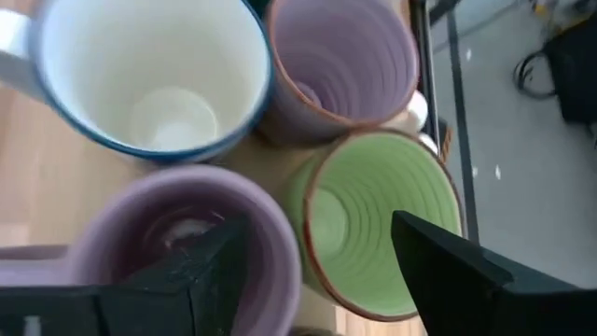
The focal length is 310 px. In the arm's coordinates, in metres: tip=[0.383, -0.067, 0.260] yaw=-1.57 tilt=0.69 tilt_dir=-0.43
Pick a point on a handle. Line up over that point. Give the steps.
Handle: at (17, 76)
Going straight down, the gripper lands at: (302, 227)
Gap right in the image ≈ -0.117 m
Gap up in the image ≈ 0.057 m
Image right, in the arm's axes = (cos(yaw), sin(yaw)) = (cos(-1.57), sin(-1.57)) = (0.001, -1.000)
Image up, in the arm's axes = (-sin(yaw), cos(yaw)) = (1.000, 0.001)
Move = gap right × image right + gap up × image up = -0.117 × (0.001, -1.000) + 0.057 × (1.000, 0.001) = (0.057, 0.117) m
New position = tip + move = (0.383, -0.067) + (0.057, 0.117) = (0.440, 0.050) m
Distance to move = √(0.057² + 0.117²) = 0.130 m
Already lined up (within 0.02 m)? 0.130 ≥ 0.02, so no
